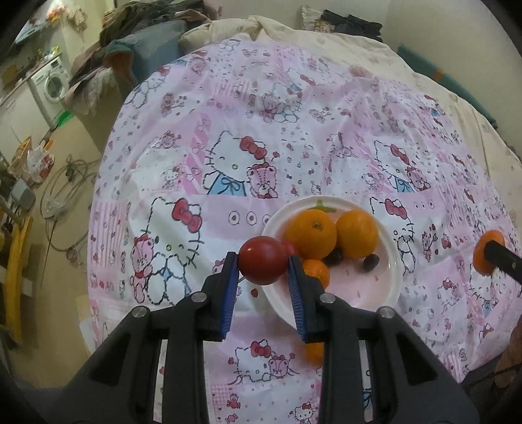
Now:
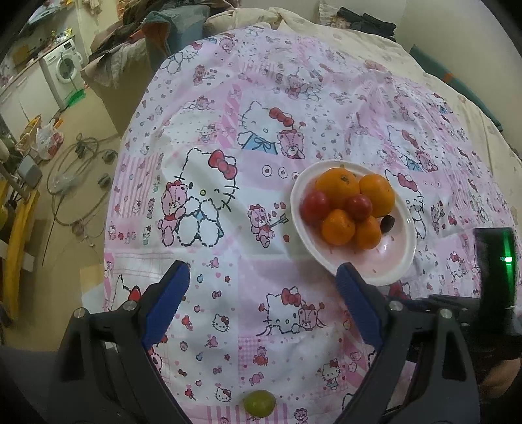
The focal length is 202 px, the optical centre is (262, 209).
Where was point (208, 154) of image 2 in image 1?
[172, 204]
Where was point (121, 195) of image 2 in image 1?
[97, 244]
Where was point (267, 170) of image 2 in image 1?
[234, 217]
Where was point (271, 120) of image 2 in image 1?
[242, 153]
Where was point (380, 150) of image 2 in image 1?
[366, 174]
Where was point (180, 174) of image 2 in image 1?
[146, 228]
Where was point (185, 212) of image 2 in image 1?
[152, 271]
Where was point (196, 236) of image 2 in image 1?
[164, 296]
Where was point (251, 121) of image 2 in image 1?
[220, 157]
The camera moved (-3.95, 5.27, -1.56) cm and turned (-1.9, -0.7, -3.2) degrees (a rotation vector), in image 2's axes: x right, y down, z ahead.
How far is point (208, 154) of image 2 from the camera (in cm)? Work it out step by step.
Match in image 1: (172, 204)
Lens distortion: too large to triangulate
Estimated depth ≈ 25.7 cm
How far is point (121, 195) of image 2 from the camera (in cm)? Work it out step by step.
Match in image 1: (97, 244)
Lens distortion: too large to triangulate
Estimated depth ≈ 25.0 cm
